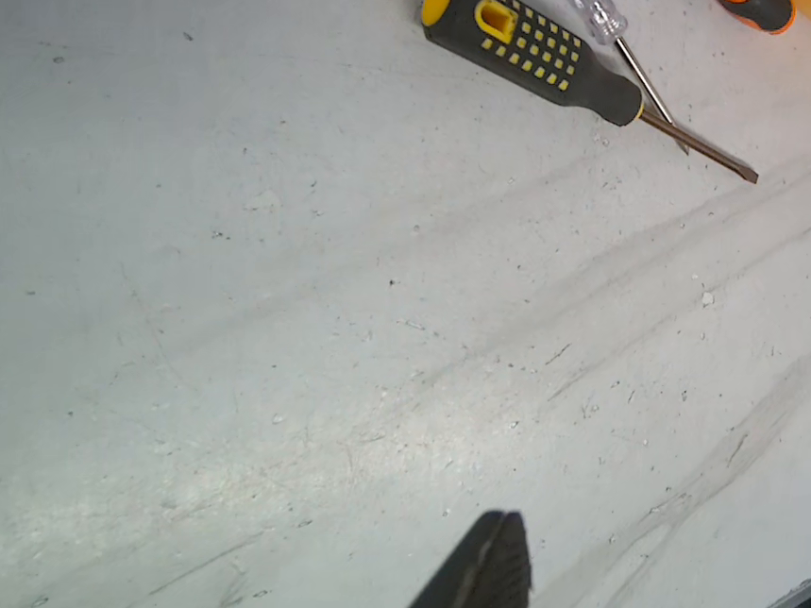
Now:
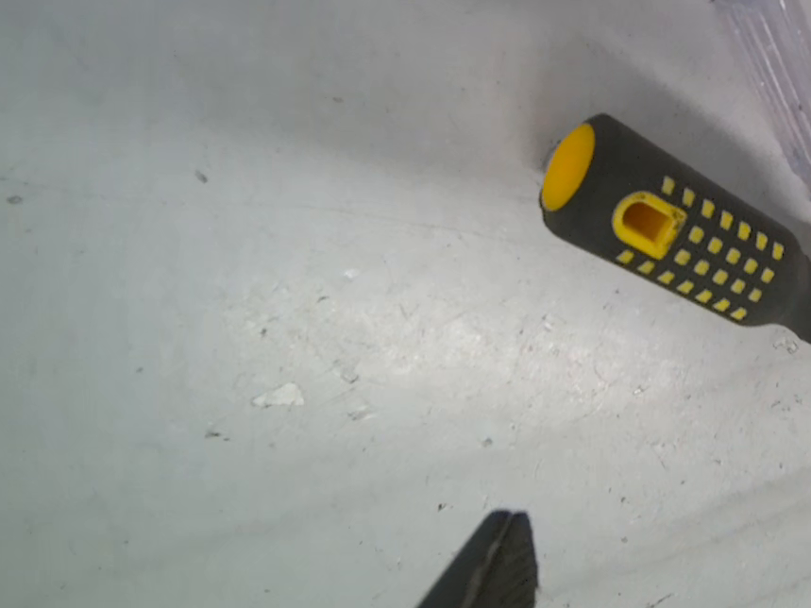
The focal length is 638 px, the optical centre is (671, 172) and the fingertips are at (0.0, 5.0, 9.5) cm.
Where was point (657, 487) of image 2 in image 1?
[540, 255]
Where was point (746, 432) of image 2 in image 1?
[591, 208]
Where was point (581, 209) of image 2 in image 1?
[452, 17]
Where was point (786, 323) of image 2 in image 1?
[594, 105]
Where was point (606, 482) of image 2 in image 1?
[504, 254]
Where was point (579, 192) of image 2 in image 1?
[449, 7]
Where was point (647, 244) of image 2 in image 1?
[498, 33]
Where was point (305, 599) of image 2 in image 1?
[304, 371]
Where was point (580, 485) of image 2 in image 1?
[486, 258]
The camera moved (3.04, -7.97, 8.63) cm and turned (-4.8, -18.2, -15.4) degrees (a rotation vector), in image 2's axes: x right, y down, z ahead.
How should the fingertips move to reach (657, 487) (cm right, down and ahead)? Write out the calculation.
Same point in image 1: (540, 255)
Lens distortion: small
Corrected for the turn = (540, 255) rotated by (4.8, 18.2, 15.4) degrees = (733, 190)
Parallax in y = 190 - 487 = -297 px
Pixels from centre = 190 - 172 = 18 px
Depth = (focal length * move down - pixels from centre * move ahead) / parallax = (638 * (-7.97) - 18 * 8.63) / (-297) = (-5084.86 - 155.34) / (-297) = -5240.2 / (-297) = 17.6 cm
Right of the camera: about -0.4 cm
Down from the camera: about 8.2 cm
Offset = (right, down, depth) - fingertips = (-0.4, 8.2, 17.6) - (0.0, 5.0, 9.5) = (-0.4, 3.2, 8.1) cm
If I closed now, would that point be between the fingertips? no
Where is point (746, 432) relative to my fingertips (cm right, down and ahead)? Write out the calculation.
Same point in image 1: (591, 208)
Lens distortion: small
Corrected for the turn = (591, 208) rotated by (4.8, 18.2, 15.4) degrees = (794, 160)
Parallax in y = 160 - 432 = -272 px
Pixels from centre = 160 - 172 = -12 px
Depth = (focal length * move down - pixels from centre * move ahead) / parallax = (638 * (-7.97) - (-12) * 8.63) / (-272) = (-5084.86 - (-103.56)) / (-272) = -4981.3 / (-272) = 18.3 cm
Right of the camera: about 2.1 cm
Down from the camera: about 7.0 cm
Offset = (right, down, depth) - fingertips = (2.1, 7.0, 18.3) - (0.0, 5.0, 9.5) = (2.1, 2.0, 8.8) cm
If I closed now, would that point be between the fingertips? no
